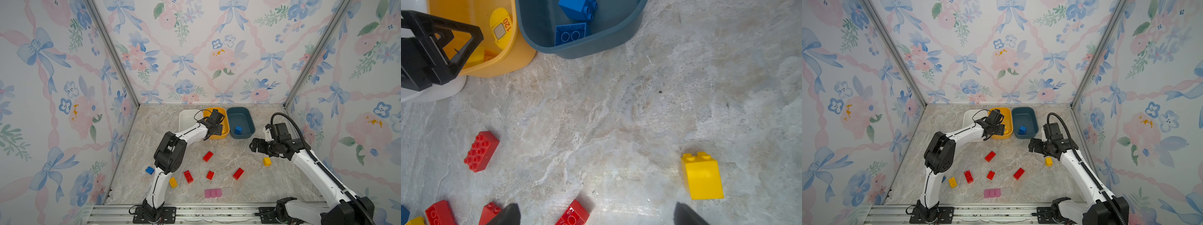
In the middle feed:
Tell me which way, left or right, the TCP should go for the lone yellow brick at (702,178).
Right
how far do I still have to push forward to be even with the lone yellow brick at (702,178)
2.7 in
